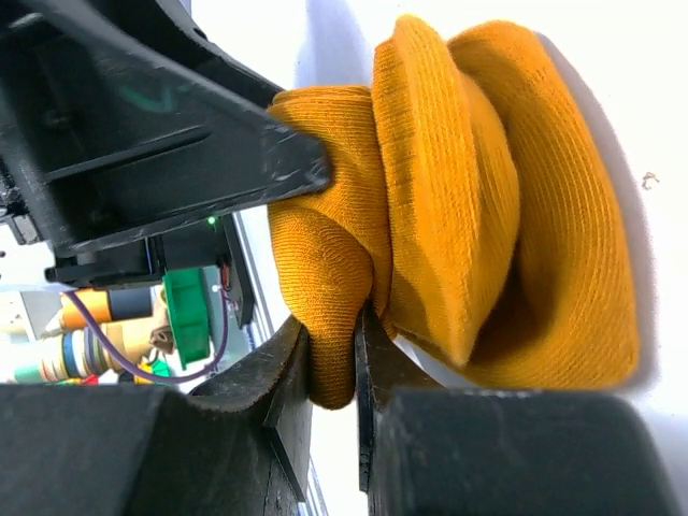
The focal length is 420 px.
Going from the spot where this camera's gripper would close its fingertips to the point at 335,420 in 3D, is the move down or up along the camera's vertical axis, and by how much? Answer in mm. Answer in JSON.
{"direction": "down", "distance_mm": 73}

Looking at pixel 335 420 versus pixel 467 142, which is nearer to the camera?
pixel 467 142

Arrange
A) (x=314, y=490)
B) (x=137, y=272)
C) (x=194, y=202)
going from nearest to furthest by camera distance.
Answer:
(x=194, y=202) → (x=314, y=490) → (x=137, y=272)

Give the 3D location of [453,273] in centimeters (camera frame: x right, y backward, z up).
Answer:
(2.2, -9.2, -0.4)

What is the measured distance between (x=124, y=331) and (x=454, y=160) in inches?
92.43

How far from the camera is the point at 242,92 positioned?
0.151m

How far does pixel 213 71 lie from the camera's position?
0.151 meters

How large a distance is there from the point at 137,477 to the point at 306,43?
0.618 ft

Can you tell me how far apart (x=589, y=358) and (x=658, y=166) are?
0.038 m

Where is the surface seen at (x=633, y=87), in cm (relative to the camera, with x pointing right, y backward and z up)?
(4.5, -6.7, 2.7)

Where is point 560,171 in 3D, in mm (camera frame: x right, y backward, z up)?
(40, -81, 16)

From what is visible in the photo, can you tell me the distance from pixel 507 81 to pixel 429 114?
1.8 cm

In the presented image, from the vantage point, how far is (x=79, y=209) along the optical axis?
0.126 metres

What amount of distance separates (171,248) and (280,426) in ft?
1.240

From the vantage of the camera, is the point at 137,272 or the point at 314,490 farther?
the point at 137,272

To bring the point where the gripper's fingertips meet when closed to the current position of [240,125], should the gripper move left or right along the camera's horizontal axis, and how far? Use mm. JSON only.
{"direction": "left", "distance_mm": 26}

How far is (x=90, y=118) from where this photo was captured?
12.5 centimetres

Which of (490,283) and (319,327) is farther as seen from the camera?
(319,327)

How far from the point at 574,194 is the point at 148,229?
114mm

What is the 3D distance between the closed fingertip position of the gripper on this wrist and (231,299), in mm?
332

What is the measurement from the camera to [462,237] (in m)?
0.088

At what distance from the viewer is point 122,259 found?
37.2cm

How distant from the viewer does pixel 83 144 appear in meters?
0.128

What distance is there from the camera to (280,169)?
0.116m

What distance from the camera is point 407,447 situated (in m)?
0.031

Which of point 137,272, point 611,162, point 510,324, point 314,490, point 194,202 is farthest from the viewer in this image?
point 137,272

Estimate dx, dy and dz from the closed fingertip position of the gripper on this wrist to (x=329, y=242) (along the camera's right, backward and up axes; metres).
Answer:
(-0.001, 0.035, 0.022)
